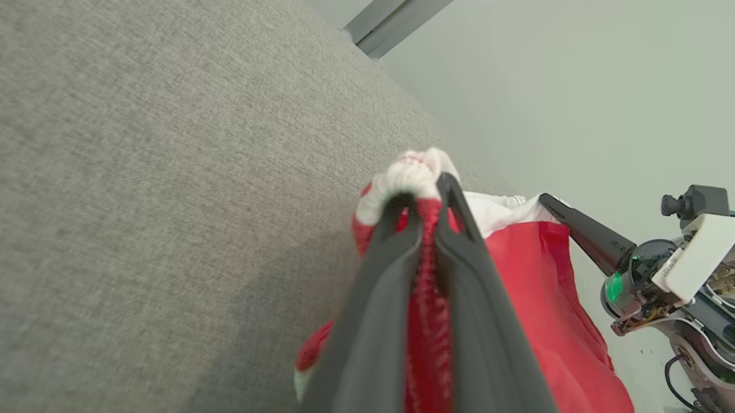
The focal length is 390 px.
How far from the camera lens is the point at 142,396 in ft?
0.332

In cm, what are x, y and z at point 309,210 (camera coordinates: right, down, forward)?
(-2.3, 0.1, 16.4)

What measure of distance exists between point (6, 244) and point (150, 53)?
0.257 feet

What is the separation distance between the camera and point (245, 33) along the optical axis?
183mm

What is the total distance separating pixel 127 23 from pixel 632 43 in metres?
0.678

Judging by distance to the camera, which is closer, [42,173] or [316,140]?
[42,173]

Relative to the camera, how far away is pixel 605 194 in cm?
78.6

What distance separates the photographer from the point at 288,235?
0.151m

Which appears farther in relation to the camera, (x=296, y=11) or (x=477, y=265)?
(x=296, y=11)

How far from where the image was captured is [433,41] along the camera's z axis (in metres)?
0.568

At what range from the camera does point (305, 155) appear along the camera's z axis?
17.7 cm

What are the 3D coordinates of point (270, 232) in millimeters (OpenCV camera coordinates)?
(-35, 9, 146)

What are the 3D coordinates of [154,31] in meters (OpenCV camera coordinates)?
(-0.080, -0.066, 0.145)

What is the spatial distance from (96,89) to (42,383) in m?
0.081

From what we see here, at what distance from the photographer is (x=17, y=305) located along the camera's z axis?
3.60 inches

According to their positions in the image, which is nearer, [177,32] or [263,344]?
[263,344]

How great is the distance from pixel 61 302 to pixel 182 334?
0.029 metres

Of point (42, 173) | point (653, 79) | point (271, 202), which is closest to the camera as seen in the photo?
point (42, 173)

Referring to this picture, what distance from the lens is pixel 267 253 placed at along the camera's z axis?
0.141 metres

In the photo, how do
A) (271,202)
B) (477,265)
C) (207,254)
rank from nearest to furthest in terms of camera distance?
(477,265)
(207,254)
(271,202)

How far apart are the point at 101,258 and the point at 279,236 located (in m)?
0.055

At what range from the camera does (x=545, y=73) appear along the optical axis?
1.949ft

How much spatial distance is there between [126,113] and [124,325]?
64mm
